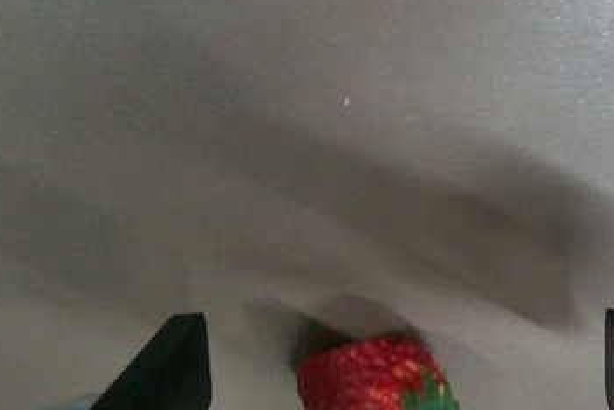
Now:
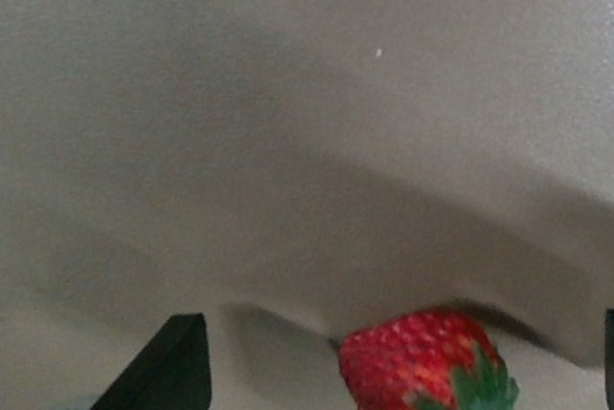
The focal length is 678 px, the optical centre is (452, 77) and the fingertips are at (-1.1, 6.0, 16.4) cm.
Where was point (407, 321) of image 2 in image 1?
[362, 347]
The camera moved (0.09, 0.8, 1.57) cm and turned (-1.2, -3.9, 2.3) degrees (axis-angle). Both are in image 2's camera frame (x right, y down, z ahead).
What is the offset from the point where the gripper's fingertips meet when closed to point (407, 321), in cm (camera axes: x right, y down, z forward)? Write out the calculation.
Same point in image 1: (362, 347)
Lens distortion: small, but there's too little parallax to triangulate reliably
Depth ~ 14.0 cm
Right of the camera = (x - centre x) * depth / focal length = (407 - 452) * 14.0 / 678 = -0.9 cm
Down from the camera = (y - centre y) * depth / focal length = (321 - 77) * 14.0 / 678 = 5.0 cm
From the fingertips = (right, down, depth) - fingertips = (-0.9, 5.0, 14.0) - (-1.1, 6.0, 16.4) = (0.2, -1.0, -2.4) cm
Would the fingertips close on that exact spot? maybe
